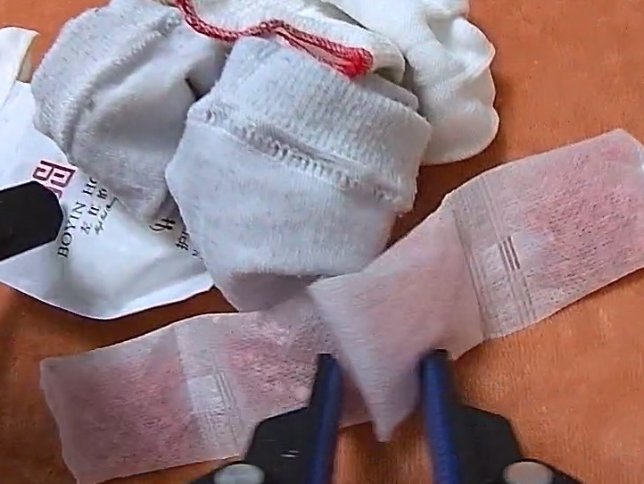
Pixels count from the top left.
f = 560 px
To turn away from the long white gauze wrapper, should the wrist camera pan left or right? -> Left.
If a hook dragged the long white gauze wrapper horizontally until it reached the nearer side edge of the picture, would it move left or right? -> Right.
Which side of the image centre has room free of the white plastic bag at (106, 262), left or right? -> Right.
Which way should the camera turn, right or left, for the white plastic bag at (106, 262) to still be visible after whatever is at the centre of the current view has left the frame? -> Left.
